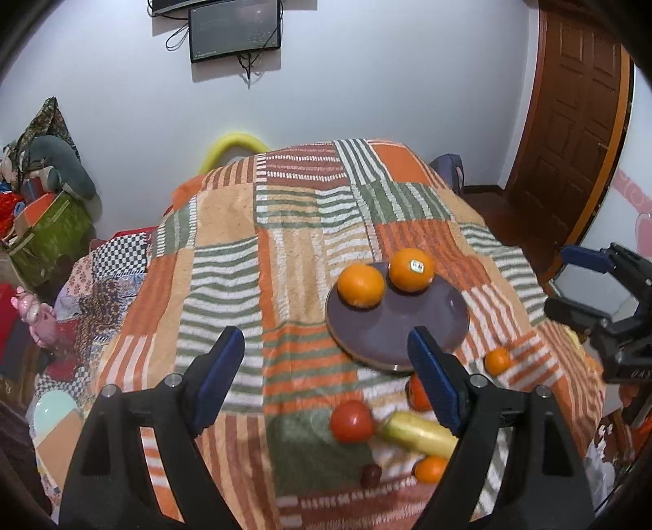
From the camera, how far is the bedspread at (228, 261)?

Maybe 40.1 cm.

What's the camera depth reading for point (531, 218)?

Looks like 150.2 cm.

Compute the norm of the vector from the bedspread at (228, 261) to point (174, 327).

approx 15.4 cm

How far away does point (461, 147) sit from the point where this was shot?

The depth is 146.6 cm.

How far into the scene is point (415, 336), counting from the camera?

The camera is 10.4 cm from point (415, 336).

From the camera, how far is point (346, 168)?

About 54.5 cm.

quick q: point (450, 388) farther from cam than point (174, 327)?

no

